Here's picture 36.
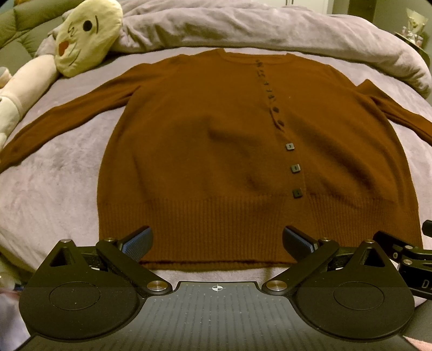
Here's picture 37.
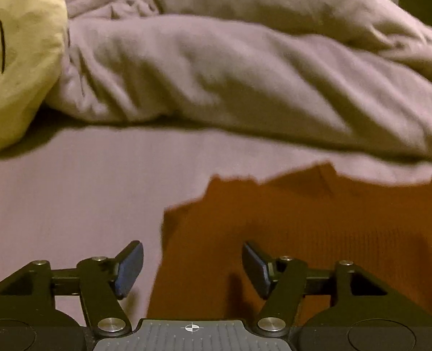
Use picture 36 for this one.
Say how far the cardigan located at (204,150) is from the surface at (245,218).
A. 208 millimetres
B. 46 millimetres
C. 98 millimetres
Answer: C
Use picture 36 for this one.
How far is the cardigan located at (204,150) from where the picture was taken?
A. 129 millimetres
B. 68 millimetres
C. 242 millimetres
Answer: C
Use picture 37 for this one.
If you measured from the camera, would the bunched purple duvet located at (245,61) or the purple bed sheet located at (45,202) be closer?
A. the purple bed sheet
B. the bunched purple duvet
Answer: A
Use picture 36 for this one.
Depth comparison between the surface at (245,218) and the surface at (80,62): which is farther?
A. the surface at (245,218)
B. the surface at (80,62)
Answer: B
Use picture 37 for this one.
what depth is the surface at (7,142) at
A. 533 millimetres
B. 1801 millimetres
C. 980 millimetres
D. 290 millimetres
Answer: D
